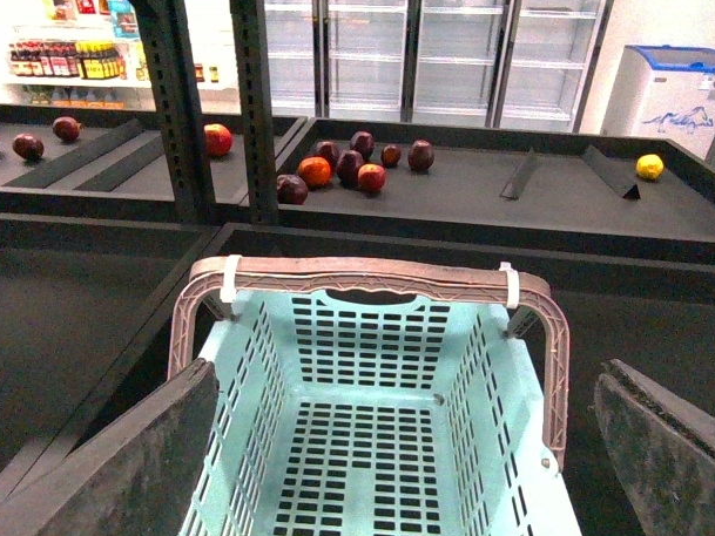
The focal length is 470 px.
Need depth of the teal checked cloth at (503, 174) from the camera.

Not in view

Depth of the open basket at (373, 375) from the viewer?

62.3 centimetres

